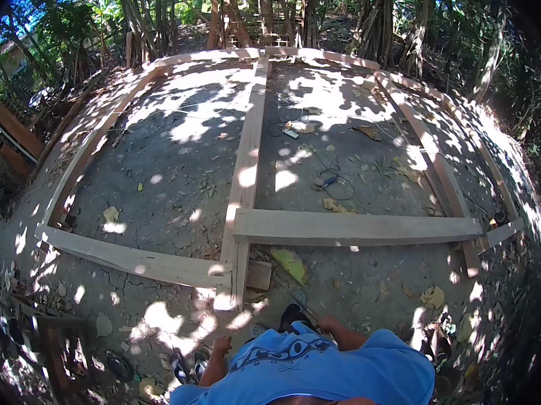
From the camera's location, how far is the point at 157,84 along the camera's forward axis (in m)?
2.969

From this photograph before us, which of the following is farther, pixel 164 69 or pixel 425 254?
pixel 164 69

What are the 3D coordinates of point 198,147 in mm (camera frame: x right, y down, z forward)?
(-773, -598, 2106)

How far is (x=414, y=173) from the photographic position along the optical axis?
2.014 meters

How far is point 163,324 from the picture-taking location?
3.895 ft

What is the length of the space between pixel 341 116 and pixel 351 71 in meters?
1.856

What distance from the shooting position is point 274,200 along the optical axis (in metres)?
1.780

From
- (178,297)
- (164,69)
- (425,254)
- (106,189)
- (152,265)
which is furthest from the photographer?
(164,69)

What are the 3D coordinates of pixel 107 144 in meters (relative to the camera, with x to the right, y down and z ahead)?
(-2.263, -0.815, 2.147)

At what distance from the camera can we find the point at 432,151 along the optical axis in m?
1.829

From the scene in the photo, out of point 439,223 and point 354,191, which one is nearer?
point 439,223

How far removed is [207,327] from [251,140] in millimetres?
1536

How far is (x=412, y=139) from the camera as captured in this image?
240.3 centimetres

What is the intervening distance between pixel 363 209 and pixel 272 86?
7.382 feet

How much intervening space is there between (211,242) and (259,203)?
50.9 cm

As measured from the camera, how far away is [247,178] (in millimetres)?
1537

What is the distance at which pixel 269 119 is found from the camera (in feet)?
7.558

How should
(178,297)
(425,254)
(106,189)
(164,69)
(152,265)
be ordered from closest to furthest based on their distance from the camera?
(152,265)
(178,297)
(425,254)
(106,189)
(164,69)

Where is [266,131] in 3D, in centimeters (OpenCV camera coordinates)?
(-4.3, -78.7, 221.3)

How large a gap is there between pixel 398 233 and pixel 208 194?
5.142ft

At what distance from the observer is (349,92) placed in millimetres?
2938

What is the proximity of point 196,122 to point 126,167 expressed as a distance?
0.994m

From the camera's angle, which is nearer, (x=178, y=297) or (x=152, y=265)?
(x=152, y=265)
